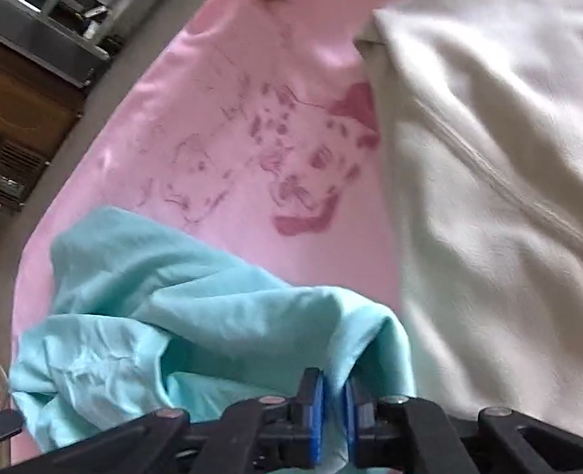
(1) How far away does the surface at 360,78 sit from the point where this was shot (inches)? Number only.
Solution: 10.9
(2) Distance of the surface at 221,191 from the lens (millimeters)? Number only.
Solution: 335
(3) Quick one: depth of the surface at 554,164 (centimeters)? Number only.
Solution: 14.6
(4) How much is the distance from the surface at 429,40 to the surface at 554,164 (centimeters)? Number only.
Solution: 9.8
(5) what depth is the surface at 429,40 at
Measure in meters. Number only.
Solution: 0.209
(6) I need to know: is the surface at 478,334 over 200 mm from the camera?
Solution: No.
